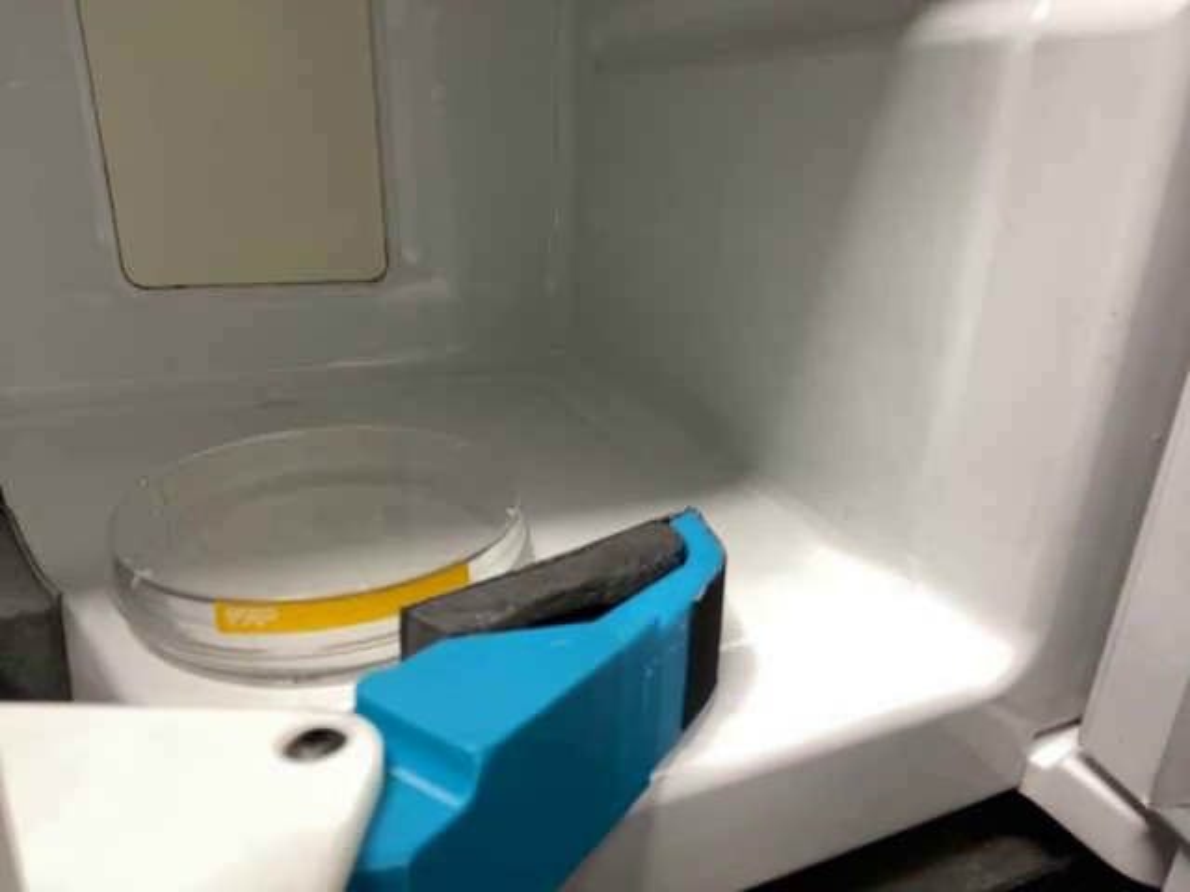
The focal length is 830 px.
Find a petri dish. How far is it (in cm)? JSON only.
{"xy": [318, 539], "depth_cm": 21.2}
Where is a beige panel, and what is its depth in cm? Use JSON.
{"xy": [233, 140], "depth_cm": 32.5}
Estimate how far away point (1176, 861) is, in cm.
16.0
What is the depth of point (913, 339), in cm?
19.7
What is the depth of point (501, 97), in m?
0.352
